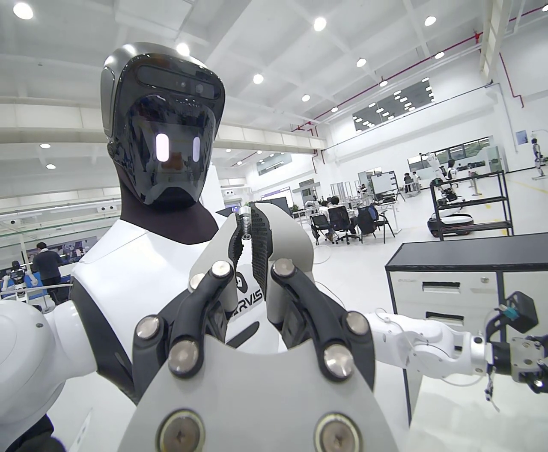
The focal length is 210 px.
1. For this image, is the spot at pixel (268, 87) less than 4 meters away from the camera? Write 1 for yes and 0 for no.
0
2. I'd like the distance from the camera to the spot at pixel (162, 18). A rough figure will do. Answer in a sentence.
The photo places the spot at pixel (162, 18) at a depth of 3.0 meters.
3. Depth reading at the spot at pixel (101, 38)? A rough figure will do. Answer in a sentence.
The z-distance from the camera to the spot at pixel (101, 38) is 3.1 meters.
